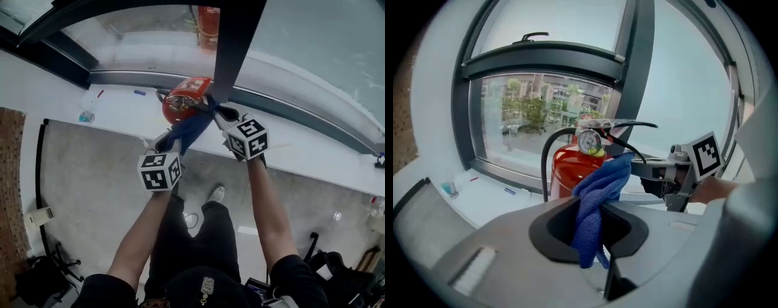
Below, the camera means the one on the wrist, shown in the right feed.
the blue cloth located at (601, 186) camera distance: 10.0 cm
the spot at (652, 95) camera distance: 33.3 cm
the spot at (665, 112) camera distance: 36.6 cm
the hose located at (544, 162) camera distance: 19.5 cm
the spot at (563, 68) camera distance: 25.9 cm
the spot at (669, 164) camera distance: 13.1 cm
